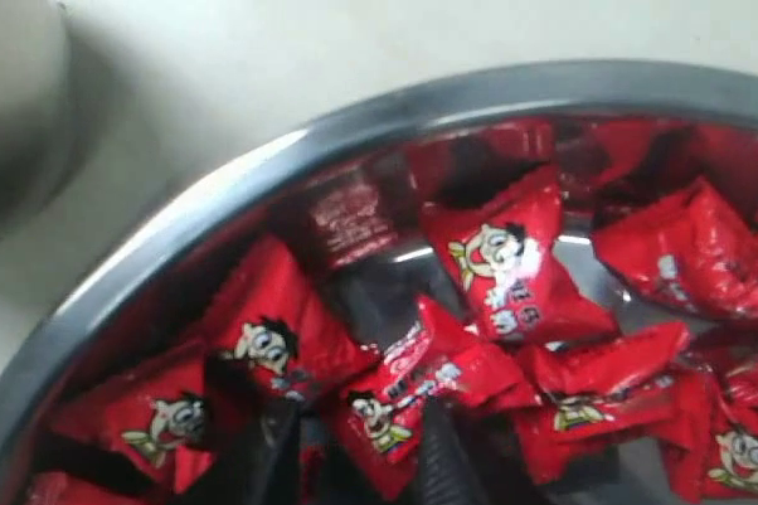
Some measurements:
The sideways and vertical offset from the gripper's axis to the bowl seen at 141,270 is 3.7 centimetres left and 3.7 centimetres up.
